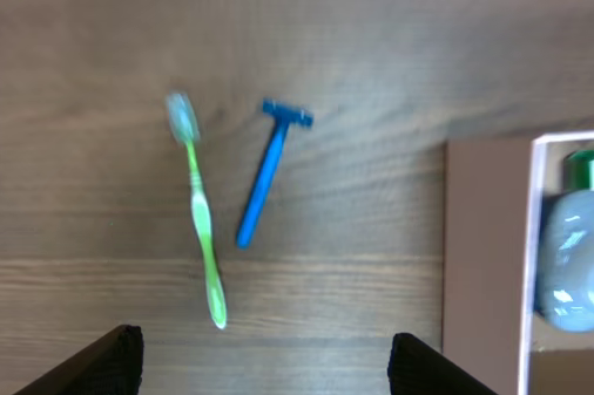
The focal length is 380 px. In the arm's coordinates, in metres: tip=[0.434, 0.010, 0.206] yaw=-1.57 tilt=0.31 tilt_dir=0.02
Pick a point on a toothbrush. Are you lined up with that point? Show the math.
Toothbrush: pixel (183, 122)
Spot straight below the gripper: (263, 215)
Gap right in the image ≈ -0.059 m
Gap up in the image ≈ 0.071 m
Image right, in the arm's axes = (cos(yaw), sin(yaw)) = (cos(-1.57), sin(-1.57)) = (0.001, -1.000)
Image up, in the arm's axes = (-sin(yaw), cos(yaw)) = (1.000, 0.001)
Move = gap right × image right + gap up × image up = -0.059 × (0.001, -1.000) + 0.071 × (1.000, 0.001) = (0.071, 0.059) m
Target = tip + move = (0.434, 0.010) + (0.071, 0.059) = (0.505, 0.069) m
Length of the move = √(0.071² + 0.059²) = 0.092 m
Lined up (within 0.02 m)? 0.092 ≥ 0.02, so no
